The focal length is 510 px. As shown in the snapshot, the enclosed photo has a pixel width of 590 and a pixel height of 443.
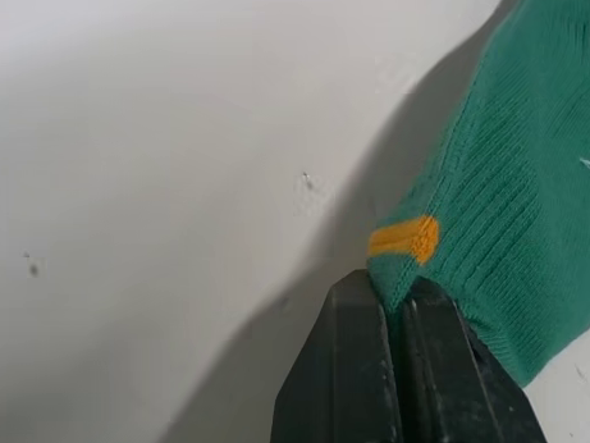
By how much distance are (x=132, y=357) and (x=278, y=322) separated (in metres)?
0.03

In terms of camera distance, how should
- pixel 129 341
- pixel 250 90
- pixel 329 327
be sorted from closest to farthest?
pixel 329 327 → pixel 129 341 → pixel 250 90

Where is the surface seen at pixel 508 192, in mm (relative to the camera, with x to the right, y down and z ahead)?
(50, -7, 114)

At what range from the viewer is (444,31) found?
0.17 metres

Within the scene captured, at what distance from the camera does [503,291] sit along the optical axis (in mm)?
107

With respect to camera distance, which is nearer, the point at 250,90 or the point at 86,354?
the point at 86,354

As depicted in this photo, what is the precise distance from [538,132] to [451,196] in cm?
4.5

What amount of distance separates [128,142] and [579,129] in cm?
13.0

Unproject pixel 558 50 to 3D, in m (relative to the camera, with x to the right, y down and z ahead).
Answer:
(0.088, -0.057, 0.162)

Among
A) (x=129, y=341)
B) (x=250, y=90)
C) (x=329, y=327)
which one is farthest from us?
(x=250, y=90)

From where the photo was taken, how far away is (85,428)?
90 mm

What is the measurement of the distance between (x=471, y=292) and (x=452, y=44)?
10.5 cm

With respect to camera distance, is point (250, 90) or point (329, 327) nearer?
point (329, 327)

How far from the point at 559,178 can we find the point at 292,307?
0.269 feet

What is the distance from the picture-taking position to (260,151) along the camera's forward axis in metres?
0.12

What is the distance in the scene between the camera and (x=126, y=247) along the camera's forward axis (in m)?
0.10

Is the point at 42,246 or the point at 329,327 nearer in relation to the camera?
the point at 329,327

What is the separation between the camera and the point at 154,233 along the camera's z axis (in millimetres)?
106

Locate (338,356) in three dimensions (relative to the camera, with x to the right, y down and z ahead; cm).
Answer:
(0.6, 1.8, 6.6)

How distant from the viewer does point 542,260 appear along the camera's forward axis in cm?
11.3

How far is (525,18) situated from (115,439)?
16.5 cm

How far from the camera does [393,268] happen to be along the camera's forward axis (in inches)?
3.29

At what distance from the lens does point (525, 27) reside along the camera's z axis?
0.16 m
